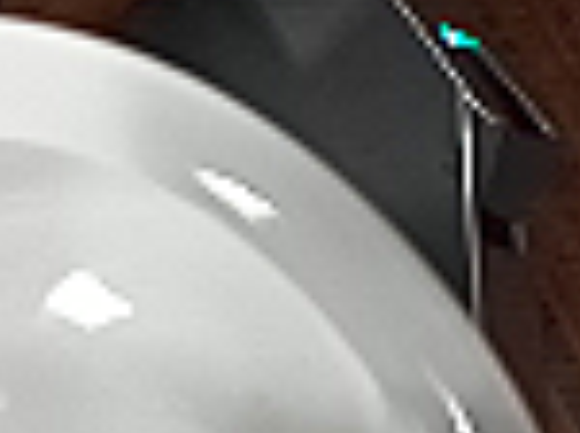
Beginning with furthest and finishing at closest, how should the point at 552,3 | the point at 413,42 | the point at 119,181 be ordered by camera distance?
the point at 552,3 → the point at 413,42 → the point at 119,181

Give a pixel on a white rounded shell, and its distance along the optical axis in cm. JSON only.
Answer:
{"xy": [42, 320], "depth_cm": 16.6}

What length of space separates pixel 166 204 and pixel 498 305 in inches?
16.03

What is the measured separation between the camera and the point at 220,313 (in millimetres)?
159

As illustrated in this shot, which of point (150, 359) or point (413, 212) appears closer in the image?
point (150, 359)

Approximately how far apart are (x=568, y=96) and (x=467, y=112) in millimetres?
300

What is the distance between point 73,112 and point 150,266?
4.5 cm

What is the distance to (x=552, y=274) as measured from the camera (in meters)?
0.786

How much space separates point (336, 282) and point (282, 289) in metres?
0.026

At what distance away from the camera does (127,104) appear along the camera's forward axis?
0.127m

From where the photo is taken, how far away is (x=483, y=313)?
0.500 meters

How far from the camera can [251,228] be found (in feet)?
0.428

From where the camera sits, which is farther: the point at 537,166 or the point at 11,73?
the point at 537,166

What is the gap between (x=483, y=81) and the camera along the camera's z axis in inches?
20.26

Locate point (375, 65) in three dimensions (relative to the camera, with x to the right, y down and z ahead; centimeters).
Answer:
(6.4, -11.2, 51.2)

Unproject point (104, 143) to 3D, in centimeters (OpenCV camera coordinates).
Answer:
(-3.4, -1.4, 13.1)

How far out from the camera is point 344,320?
0.133 metres

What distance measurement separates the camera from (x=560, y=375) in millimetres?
817
